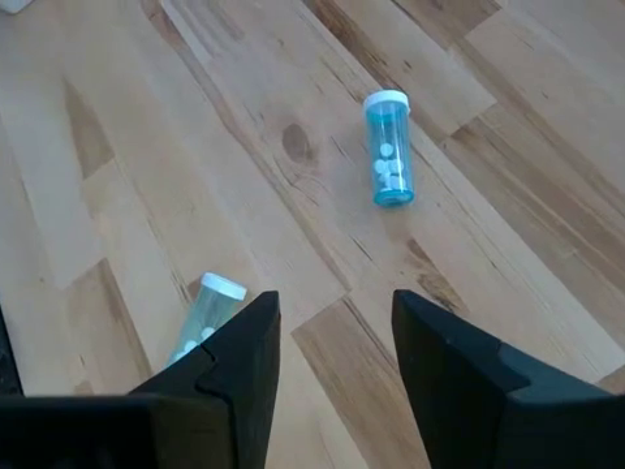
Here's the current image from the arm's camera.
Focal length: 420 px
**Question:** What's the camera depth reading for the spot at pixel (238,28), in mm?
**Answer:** Approximately 318mm

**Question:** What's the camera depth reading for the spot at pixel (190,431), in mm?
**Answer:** Approximately 44mm

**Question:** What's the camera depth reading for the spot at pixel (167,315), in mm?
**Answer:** Approximately 264mm

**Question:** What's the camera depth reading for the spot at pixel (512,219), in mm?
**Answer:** Approximately 225mm

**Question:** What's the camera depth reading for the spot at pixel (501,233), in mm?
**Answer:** Approximately 224mm

